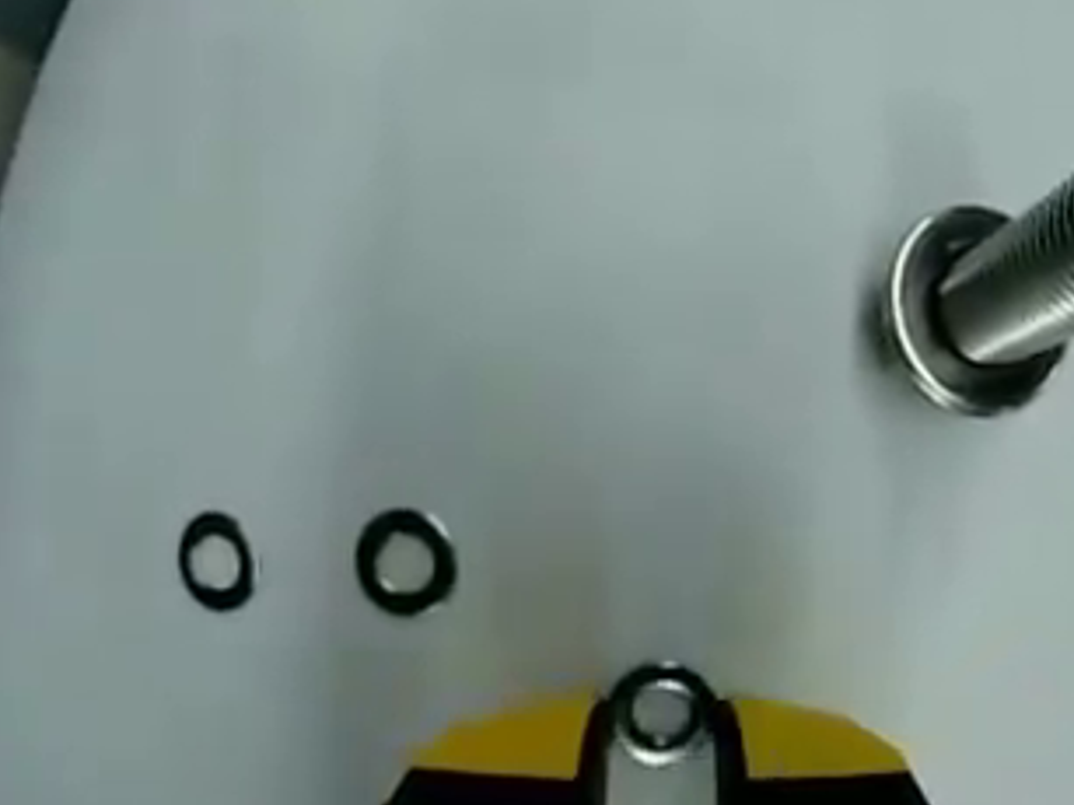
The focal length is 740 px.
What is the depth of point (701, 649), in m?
0.125
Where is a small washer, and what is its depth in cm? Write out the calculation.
Location: (404, 523)
Edges: (382, 516), (427, 607)
Size in pixels = sqrt((427 - 382)**2 + (607 - 516)**2) = 102 px
Real size ~ 1.8 cm
Depth = focal length * real size / size in pixels = 740 * 1.8 / 102 = 13.1 cm
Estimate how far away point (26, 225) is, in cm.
13.9
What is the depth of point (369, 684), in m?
0.124
